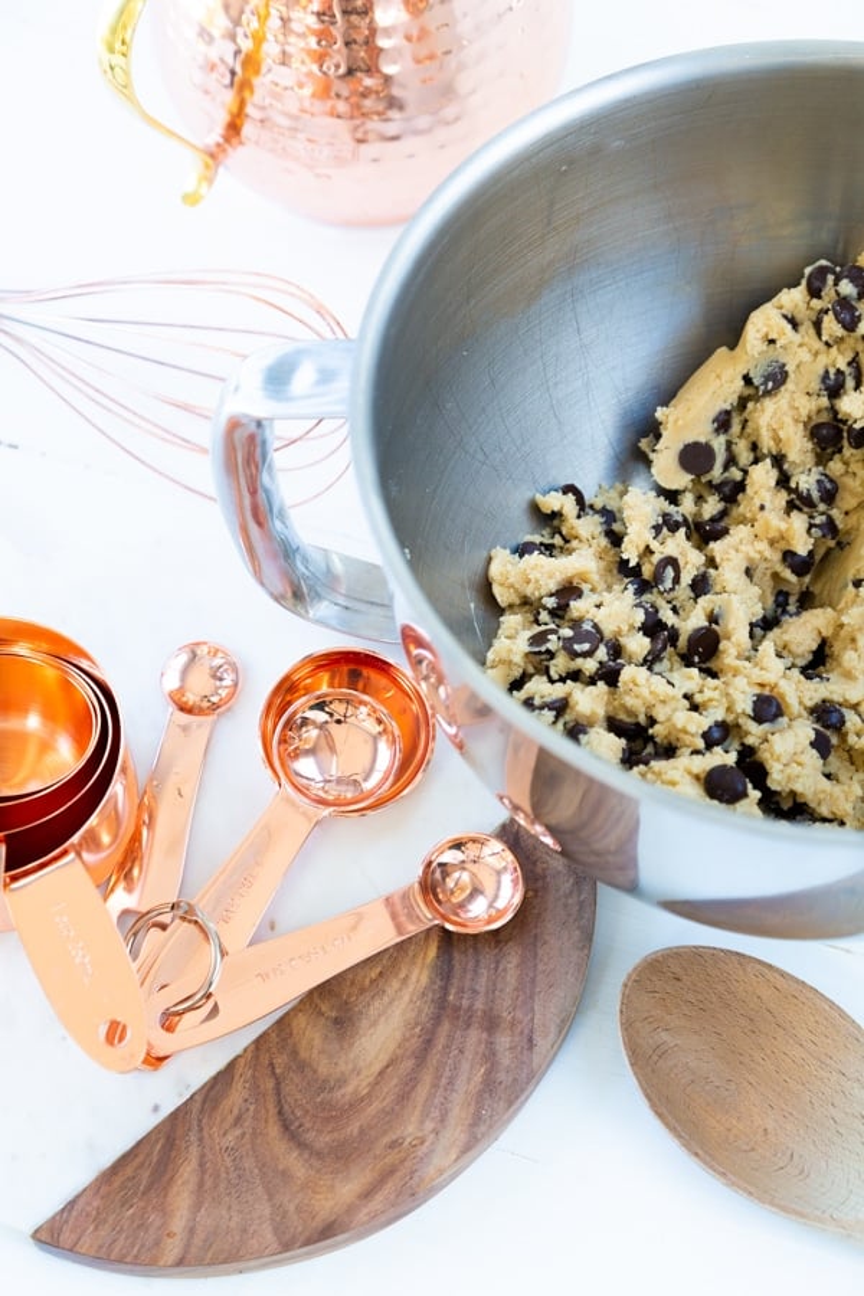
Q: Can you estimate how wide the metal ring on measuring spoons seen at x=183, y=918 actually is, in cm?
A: 3.0 cm
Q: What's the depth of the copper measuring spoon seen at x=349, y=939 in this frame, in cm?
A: 60.6 cm
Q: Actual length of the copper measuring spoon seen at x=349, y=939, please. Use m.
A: 0.118 m
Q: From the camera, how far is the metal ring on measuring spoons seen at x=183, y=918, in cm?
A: 59.7 cm
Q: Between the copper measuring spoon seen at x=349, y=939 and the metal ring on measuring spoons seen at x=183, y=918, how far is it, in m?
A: 0.048 m
